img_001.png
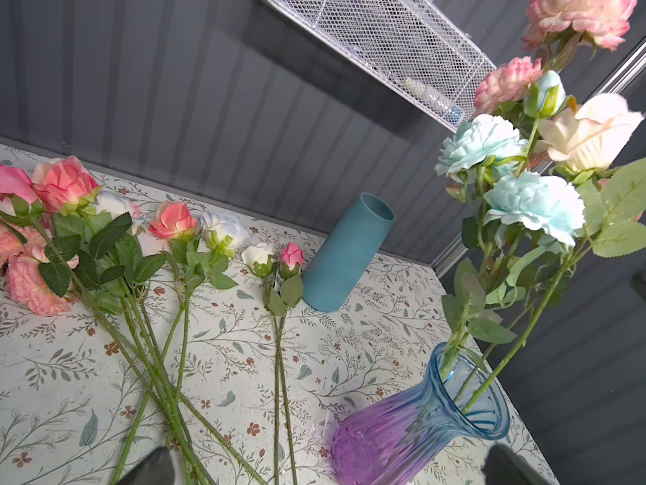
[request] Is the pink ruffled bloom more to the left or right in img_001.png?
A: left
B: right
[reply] B
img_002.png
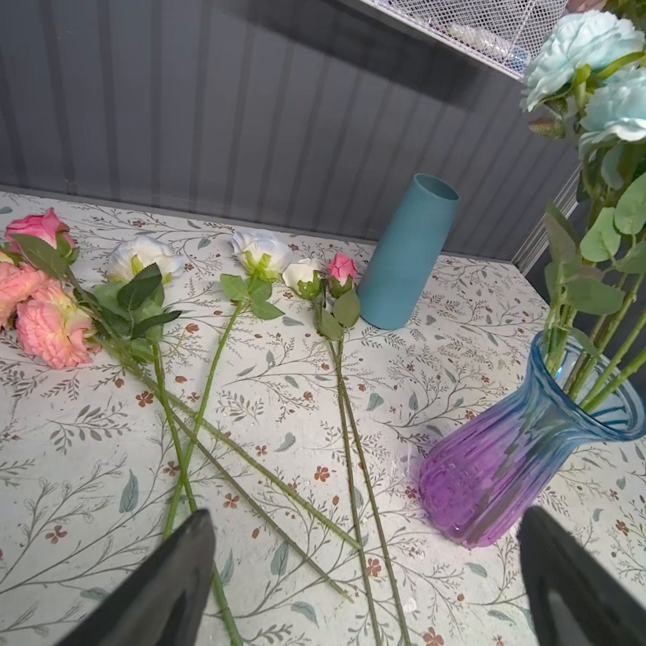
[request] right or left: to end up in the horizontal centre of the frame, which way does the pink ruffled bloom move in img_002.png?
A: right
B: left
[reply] A
